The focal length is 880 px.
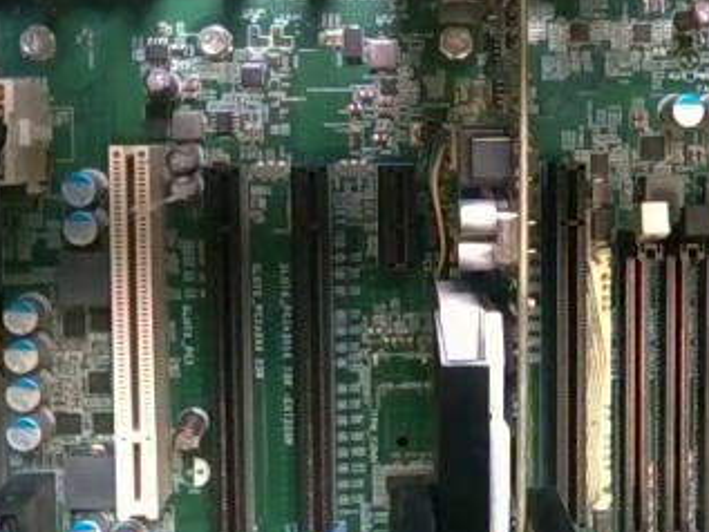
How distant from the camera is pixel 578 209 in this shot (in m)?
0.211

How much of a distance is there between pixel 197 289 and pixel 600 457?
108 mm

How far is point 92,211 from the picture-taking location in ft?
0.691

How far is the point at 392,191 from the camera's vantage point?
0.214 meters

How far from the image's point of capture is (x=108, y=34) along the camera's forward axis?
211mm

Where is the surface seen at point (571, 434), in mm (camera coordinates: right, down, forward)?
(54, 41, 219)

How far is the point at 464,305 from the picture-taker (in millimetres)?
155

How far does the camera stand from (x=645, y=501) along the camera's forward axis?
22.4cm

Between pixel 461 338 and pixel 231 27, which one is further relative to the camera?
pixel 231 27

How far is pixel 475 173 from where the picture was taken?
0.149m

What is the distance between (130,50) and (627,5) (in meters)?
0.122

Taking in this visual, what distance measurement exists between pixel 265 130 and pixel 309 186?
0.69 inches

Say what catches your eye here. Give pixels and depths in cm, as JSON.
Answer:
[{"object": "motherboard", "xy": [367, 307], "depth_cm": 21.9}, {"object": "gpu", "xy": [473, 488], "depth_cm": 15.0}]

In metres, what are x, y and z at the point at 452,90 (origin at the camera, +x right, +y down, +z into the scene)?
(0.024, -0.043, 0.213)

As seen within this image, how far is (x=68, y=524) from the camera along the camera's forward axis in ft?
0.724

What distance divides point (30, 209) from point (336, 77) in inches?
3.15

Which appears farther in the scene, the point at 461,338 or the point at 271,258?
the point at 271,258

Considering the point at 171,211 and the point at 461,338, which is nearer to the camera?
the point at 461,338
